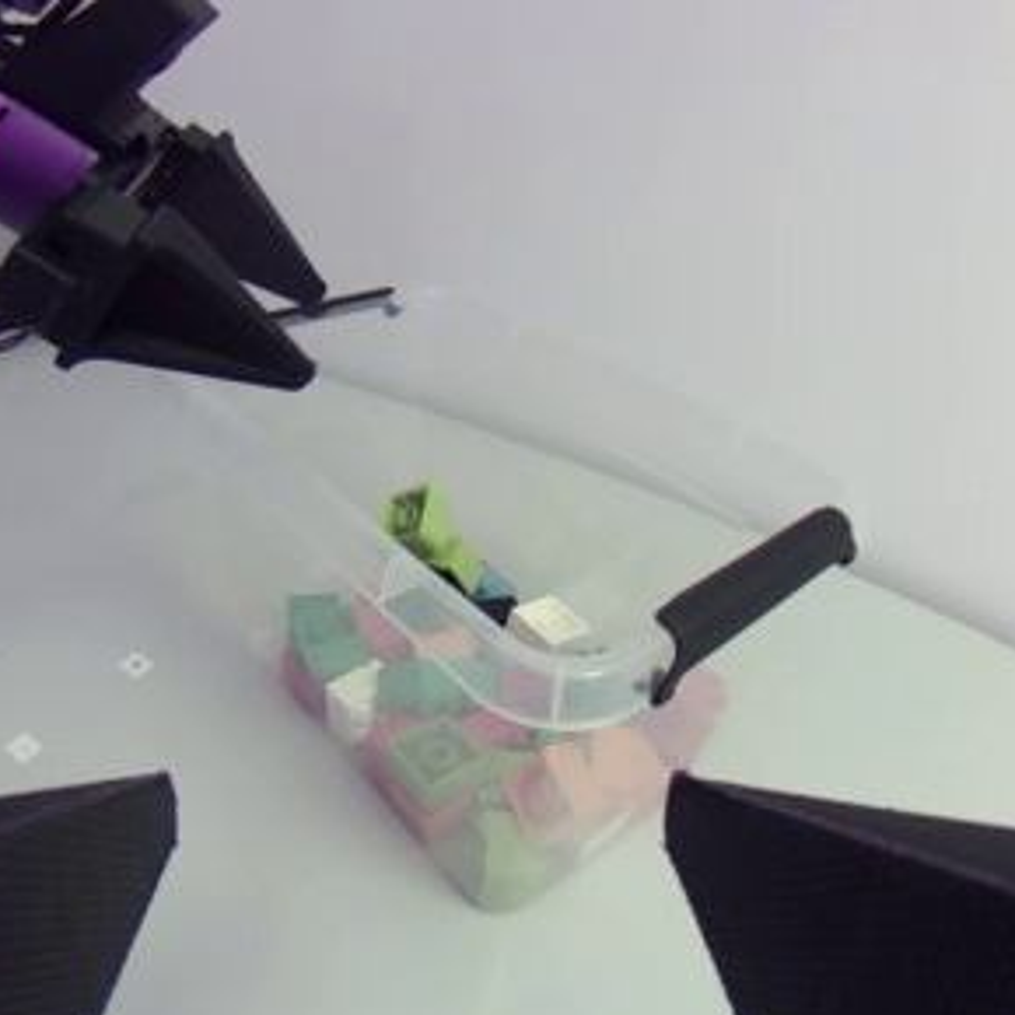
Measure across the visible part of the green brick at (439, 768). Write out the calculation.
Real size ≈ 3.6 cm
Edge pixels: (402, 731), (466, 795)
Size in the image = √((466 − 402)² + (795 − 731)²) = 91 px
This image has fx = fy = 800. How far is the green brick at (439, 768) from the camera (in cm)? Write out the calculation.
Distance = focal length × real size / size in the image = 800 × 3.6 / 91 = 31.6 cm
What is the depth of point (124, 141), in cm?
20.5
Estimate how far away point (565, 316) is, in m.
0.599
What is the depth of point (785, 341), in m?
0.505
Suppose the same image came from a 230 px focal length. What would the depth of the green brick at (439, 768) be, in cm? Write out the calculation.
Distance = focal length × real size / size in the image = 230 × 3.6 / 91 = 9.1 cm
